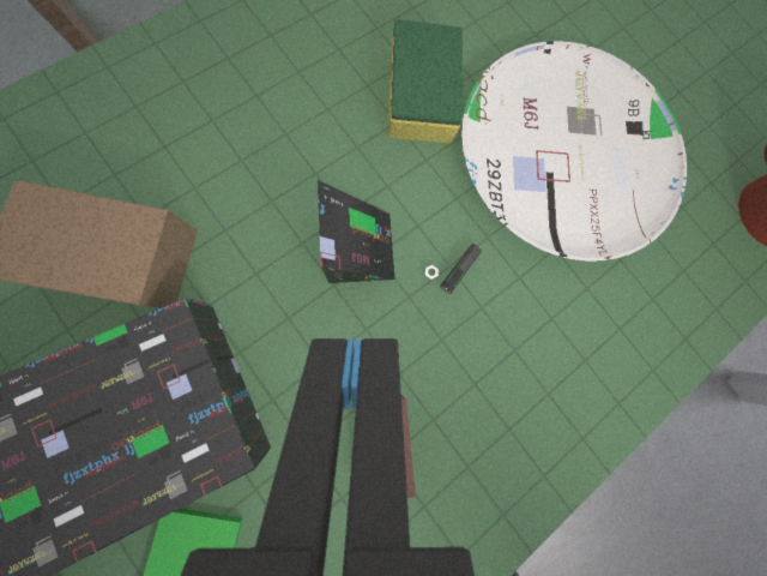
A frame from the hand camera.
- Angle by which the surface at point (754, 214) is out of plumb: 9 deg
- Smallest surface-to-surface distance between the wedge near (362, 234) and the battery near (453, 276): 35 mm
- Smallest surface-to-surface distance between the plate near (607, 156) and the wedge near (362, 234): 71 mm
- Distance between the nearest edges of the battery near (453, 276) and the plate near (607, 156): 26 mm
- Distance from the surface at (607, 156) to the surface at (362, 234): 234 mm
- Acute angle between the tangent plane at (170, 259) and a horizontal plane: 90 deg
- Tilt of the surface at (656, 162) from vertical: 76 deg
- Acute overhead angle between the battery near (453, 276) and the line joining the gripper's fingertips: 52 deg
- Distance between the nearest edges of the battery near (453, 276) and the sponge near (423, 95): 91 mm
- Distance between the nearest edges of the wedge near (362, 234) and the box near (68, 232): 96 mm
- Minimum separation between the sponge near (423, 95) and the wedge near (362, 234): 66 mm
